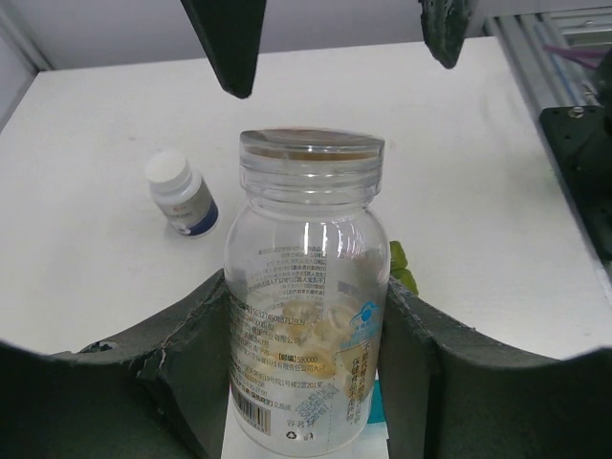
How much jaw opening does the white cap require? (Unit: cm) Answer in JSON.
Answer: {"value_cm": 3.8}
